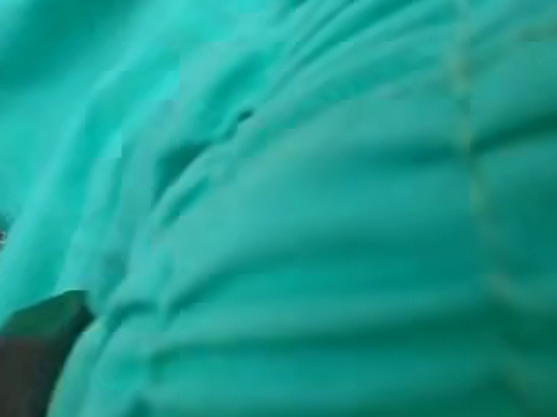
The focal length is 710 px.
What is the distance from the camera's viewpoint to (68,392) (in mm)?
62

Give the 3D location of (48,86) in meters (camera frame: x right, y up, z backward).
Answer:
(-0.056, 0.030, -0.167)

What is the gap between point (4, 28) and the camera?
16.2cm

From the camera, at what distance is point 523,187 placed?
0.065 metres

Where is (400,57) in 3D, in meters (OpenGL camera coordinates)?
(0.011, 0.014, -0.068)

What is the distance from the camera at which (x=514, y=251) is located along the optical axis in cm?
6.5

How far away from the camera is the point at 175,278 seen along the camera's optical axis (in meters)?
0.066

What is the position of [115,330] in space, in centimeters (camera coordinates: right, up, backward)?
(-1.6, -1.2, -6.7)

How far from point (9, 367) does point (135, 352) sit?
13 millimetres

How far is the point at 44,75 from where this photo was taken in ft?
0.545

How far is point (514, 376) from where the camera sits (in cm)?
6.3

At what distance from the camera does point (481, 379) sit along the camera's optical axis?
63mm

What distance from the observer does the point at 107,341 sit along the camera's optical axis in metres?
0.066
